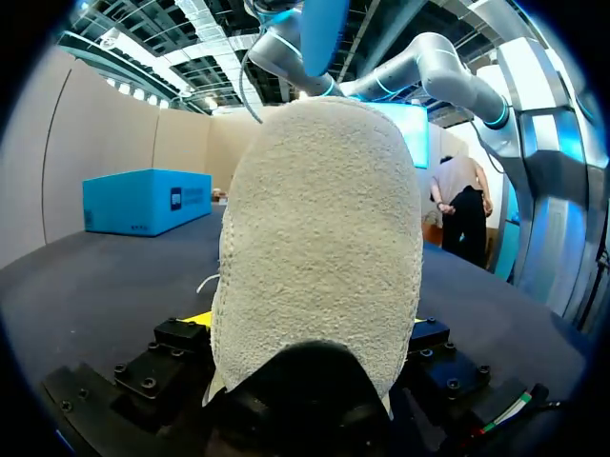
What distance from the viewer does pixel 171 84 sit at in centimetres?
347.6

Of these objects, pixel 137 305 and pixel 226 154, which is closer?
pixel 137 305

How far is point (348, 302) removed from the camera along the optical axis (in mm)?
52

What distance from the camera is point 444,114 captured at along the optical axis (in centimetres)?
345.6

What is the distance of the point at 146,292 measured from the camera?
154mm

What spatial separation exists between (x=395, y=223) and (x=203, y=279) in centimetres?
21.3

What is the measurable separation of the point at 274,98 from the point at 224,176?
4364 mm

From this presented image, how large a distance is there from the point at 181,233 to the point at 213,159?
2410mm

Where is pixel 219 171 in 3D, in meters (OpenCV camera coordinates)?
(-1.097, -0.808, 2.405)

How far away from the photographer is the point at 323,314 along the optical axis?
0.052m

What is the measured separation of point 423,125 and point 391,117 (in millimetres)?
334

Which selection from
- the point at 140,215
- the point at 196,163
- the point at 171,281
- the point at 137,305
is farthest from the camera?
the point at 196,163

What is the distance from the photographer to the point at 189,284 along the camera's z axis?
0.625 ft

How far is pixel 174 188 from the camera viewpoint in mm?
408

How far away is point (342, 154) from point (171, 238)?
0.396 meters

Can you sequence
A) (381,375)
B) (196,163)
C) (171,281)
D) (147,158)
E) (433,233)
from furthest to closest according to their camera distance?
(196,163)
(147,158)
(433,233)
(171,281)
(381,375)

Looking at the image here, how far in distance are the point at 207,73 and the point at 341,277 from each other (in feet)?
20.172

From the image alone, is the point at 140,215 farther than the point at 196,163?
No

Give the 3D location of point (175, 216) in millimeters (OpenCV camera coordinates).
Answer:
(-313, -41, 424)

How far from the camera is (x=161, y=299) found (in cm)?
15.2

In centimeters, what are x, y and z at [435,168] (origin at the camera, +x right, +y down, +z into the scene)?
(160.1, -78.2, 198.1)

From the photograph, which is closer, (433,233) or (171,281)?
(171,281)

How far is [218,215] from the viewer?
0.630 metres
